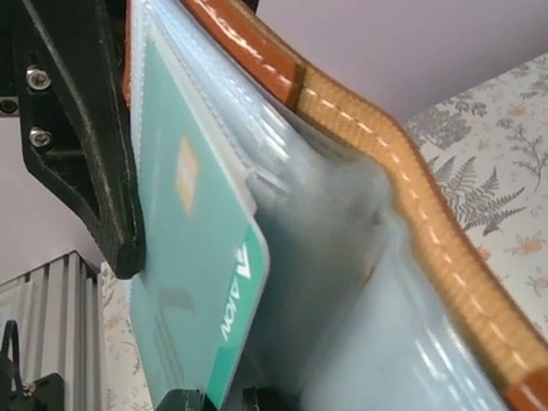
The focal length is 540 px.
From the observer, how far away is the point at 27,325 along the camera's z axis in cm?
62.1

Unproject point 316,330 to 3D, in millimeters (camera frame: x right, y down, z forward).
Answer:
(6, 20, 85)

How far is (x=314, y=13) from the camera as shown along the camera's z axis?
63.4 cm

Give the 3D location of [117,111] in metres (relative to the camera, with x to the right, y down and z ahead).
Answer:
(-0.037, -0.022, 0.124)

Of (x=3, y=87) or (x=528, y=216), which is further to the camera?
(x=528, y=216)

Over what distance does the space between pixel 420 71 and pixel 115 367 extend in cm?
51.4

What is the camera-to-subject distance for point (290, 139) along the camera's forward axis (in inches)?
2.74

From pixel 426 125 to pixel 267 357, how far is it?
62.1cm

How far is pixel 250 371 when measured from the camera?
90 millimetres

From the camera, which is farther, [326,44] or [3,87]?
[326,44]

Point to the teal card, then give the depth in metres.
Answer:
(193, 259), 0.092 metres

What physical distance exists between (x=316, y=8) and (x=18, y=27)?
0.54 m

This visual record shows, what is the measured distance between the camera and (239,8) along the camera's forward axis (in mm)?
78

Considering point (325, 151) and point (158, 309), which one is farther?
point (158, 309)

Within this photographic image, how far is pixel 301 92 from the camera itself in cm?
7.1

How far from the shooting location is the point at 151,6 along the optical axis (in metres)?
0.09

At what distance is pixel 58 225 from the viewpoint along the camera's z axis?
2.245 ft

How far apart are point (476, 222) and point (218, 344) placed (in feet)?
1.57
